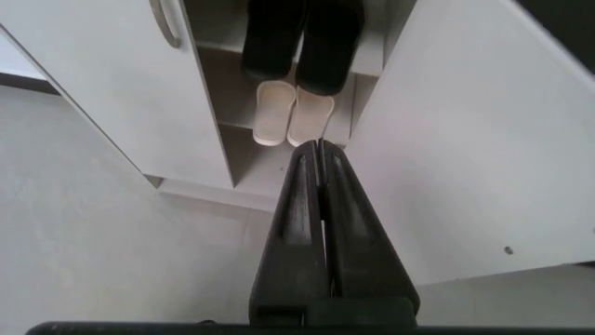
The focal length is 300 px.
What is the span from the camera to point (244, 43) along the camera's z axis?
18.32 inches

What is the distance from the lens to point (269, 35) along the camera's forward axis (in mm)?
451

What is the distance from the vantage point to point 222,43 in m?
0.467

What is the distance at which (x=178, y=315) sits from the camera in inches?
32.27

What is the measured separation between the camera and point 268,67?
0.443m

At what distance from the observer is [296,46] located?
45.5 centimetres

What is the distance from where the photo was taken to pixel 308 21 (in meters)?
0.445

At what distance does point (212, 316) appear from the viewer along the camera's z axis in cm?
81.6
